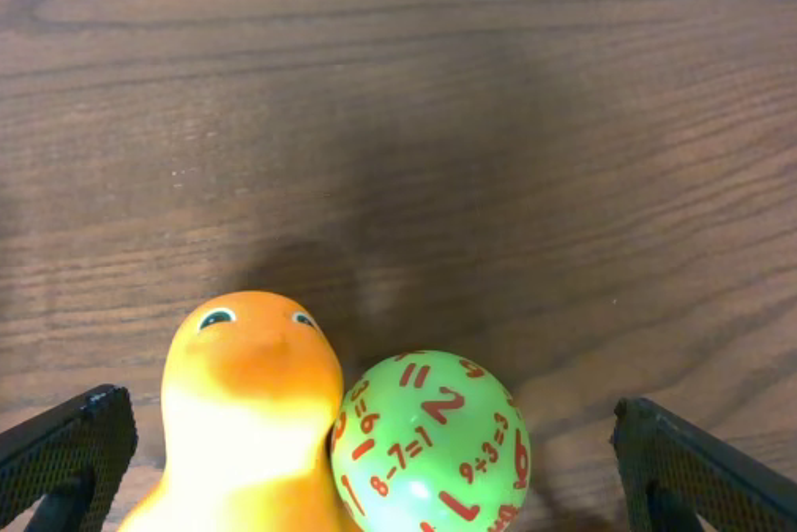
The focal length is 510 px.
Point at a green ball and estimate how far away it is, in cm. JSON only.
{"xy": [431, 458], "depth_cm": 14.4}
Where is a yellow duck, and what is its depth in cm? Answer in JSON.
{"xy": [253, 374], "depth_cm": 15.3}
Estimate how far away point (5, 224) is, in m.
0.232
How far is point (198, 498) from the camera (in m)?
0.153
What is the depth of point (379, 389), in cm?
16.1
